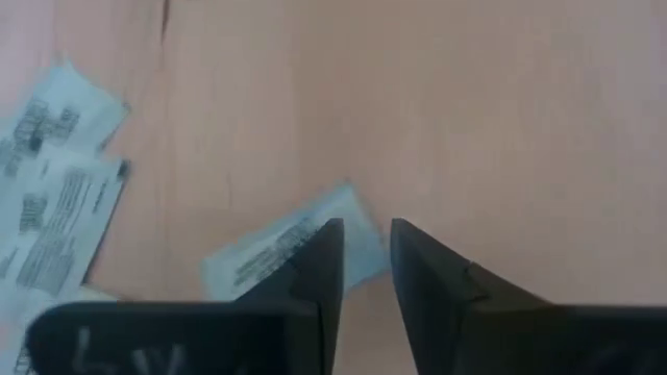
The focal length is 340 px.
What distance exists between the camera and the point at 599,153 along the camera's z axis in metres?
0.134

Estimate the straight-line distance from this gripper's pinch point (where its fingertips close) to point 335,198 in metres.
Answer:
0.026

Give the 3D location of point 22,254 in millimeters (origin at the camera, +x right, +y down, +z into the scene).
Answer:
(-112, 24, 122)

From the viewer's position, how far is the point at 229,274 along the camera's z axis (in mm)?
123

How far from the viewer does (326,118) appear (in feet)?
0.440

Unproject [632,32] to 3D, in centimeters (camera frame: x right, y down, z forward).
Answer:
(12.6, -6.5, 14.3)

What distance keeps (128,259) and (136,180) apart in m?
0.029

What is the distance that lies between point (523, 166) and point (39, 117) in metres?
0.189

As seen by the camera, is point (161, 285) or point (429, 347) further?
point (161, 285)

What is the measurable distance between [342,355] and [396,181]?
6.6cm

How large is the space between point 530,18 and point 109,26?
0.175m

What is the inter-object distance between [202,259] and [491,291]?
0.319ft

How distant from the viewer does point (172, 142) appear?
5.18 inches

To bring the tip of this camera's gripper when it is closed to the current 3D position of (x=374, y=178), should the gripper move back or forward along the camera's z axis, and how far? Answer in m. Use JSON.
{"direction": "forward", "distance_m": 0.022}

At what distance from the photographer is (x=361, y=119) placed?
13.4 cm

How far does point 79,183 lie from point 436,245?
129 millimetres

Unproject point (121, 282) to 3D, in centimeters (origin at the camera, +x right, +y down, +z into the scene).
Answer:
(-7.6, 3.4, 12.2)

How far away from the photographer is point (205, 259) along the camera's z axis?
124mm

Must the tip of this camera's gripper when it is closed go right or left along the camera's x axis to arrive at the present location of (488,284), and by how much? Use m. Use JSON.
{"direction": "right", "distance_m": 0.021}

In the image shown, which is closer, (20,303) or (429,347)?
(429,347)

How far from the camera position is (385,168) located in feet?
0.431

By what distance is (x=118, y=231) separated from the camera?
12.5 centimetres

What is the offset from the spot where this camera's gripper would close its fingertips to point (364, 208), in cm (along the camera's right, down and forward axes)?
(0.2, -1.1, 1.9)

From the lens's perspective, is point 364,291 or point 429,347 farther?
point 364,291

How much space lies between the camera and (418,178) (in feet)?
0.430
